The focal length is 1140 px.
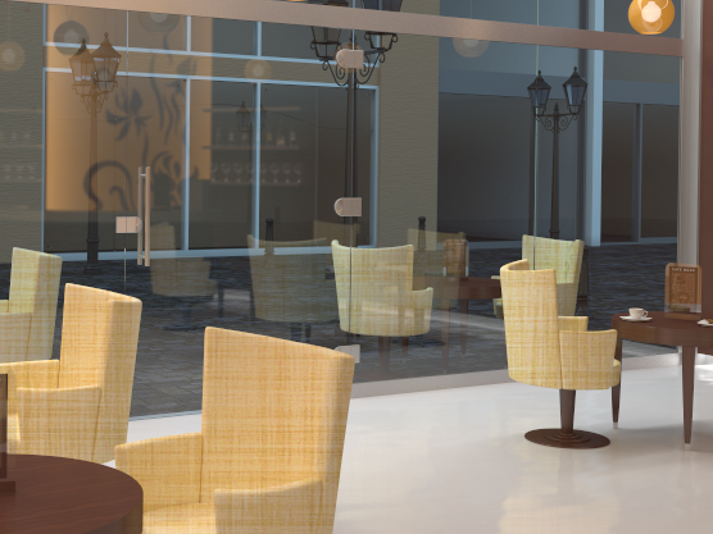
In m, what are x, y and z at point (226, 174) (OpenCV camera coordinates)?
(-0.82, -0.58, 7.15)

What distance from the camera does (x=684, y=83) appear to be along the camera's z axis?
940 centimetres

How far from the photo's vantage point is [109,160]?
6.70 metres

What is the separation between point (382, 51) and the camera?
775 cm

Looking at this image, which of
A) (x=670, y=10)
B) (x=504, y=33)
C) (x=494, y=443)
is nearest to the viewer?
(x=494, y=443)

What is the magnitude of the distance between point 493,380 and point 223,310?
7.54 ft

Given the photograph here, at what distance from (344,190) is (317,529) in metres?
4.58

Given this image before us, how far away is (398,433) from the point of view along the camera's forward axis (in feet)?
22.4

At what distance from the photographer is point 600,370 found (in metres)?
6.47

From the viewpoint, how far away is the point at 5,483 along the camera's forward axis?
9.72 ft

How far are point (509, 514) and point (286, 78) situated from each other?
10.8 ft

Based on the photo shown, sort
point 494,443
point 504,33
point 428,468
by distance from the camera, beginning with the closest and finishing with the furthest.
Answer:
1. point 428,468
2. point 494,443
3. point 504,33

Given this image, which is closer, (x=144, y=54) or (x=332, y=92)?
(x=144, y=54)

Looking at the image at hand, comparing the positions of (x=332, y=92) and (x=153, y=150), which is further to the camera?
(x=332, y=92)

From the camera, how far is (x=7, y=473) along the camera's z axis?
9.72ft

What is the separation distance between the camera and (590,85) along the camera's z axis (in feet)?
29.0

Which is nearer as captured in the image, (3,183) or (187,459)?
(187,459)

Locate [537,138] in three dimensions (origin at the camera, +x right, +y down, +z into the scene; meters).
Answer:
(1.34, -0.96, 8.58)

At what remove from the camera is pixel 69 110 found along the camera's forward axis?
21.4ft

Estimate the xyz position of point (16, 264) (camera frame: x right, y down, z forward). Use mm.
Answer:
(-1963, -10, 6434)

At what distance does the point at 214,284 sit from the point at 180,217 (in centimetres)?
50

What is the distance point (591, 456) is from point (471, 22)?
329cm

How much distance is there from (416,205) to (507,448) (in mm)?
2097
